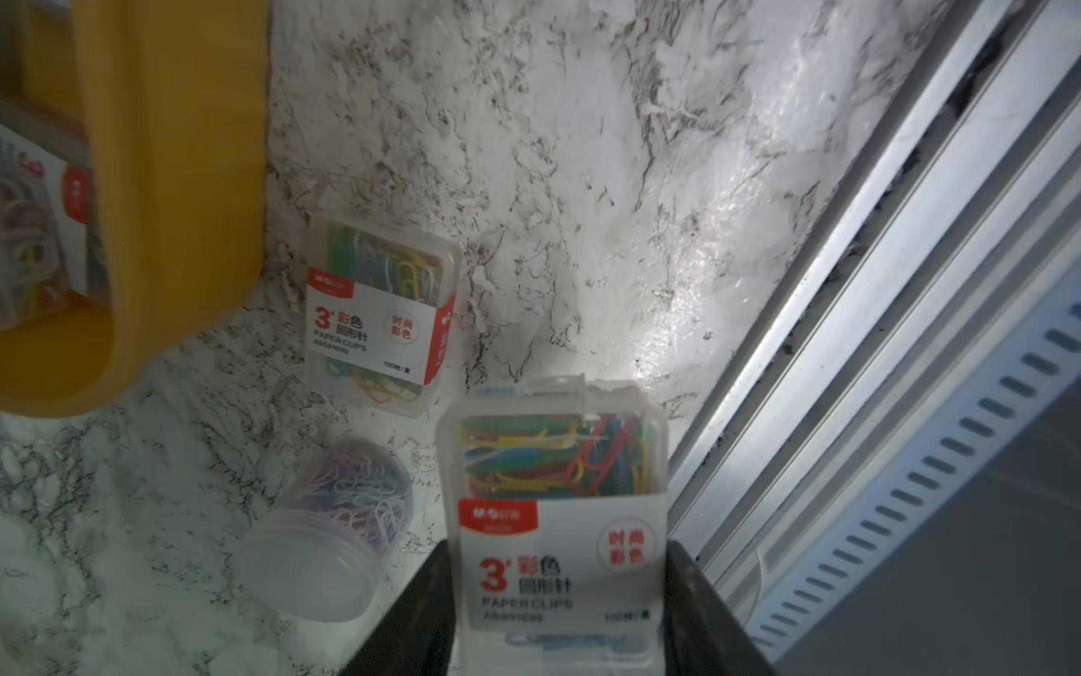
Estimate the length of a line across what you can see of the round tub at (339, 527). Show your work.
Real span ~ 5.5 cm
Edge pixels: (286, 491), (380, 576)
Span in the image = sqrt((380 - 286)**2 + (576 - 491)**2) = 127 px
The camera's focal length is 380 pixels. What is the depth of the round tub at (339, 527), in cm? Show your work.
Distance = focal length * real span / span in the image = 380 * 5.5 / 127 = 16.5 cm
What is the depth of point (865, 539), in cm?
19.6
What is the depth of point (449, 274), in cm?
14.1
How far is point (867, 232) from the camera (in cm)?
14.4
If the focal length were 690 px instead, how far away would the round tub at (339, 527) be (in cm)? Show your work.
Distance = focal length * real span / span in the image = 690 * 5.5 / 127 = 29.9 cm
